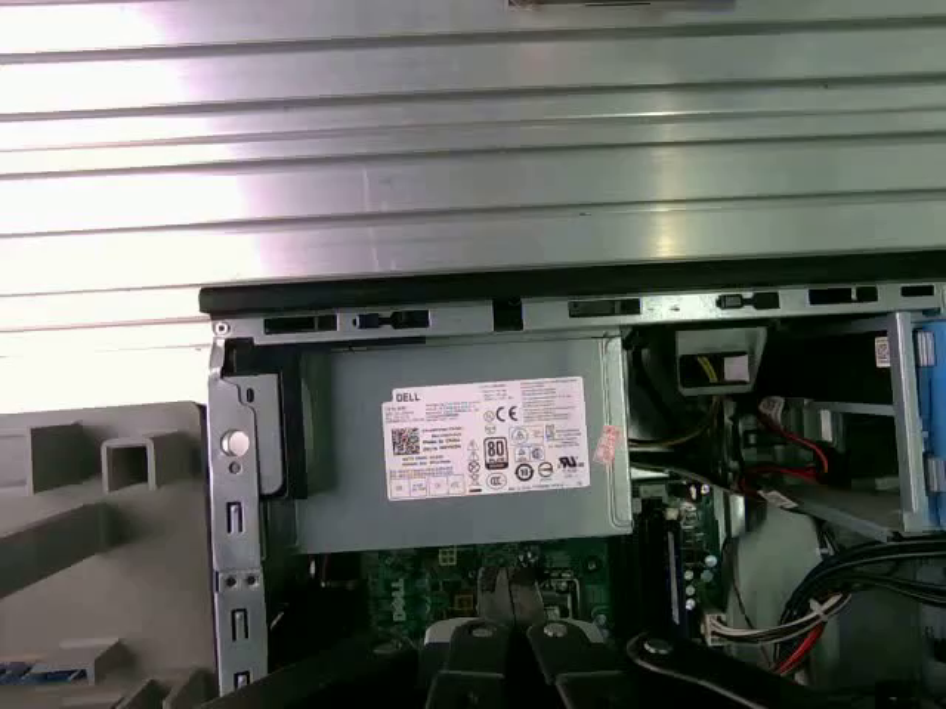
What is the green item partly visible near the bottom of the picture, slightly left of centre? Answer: It is a green printed circuit board.
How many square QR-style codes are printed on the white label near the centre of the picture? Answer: One code
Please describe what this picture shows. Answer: The picture shows an opened Dell desktop computer, with its power supply, circuit board and cables exposed, lying beside a ridged metal surface beneath a black gripper.
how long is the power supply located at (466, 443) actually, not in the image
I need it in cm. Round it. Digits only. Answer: 11
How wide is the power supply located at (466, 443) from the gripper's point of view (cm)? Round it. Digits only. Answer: 8
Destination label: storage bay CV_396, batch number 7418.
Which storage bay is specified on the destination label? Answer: Storage bay CV_396
